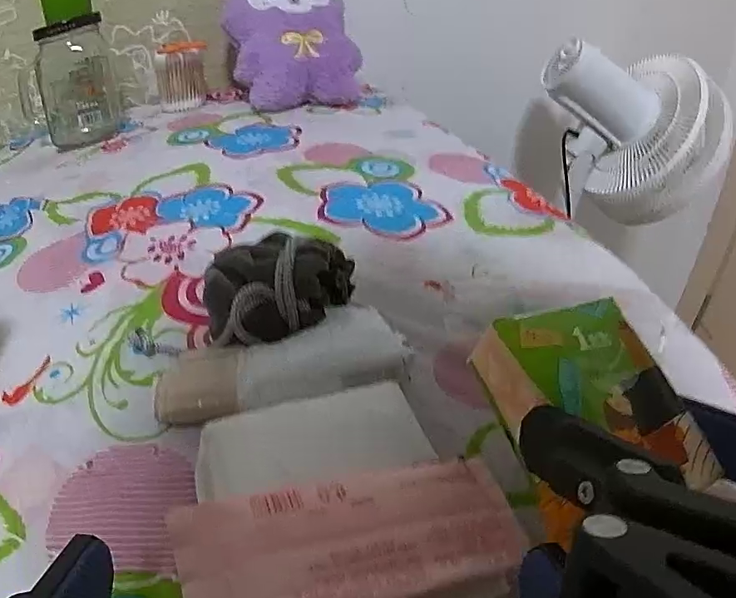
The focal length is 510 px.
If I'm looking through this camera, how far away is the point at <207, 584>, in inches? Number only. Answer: 3.9
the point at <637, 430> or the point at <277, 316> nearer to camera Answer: point at <637, 430>
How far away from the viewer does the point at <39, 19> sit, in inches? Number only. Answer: 18.3
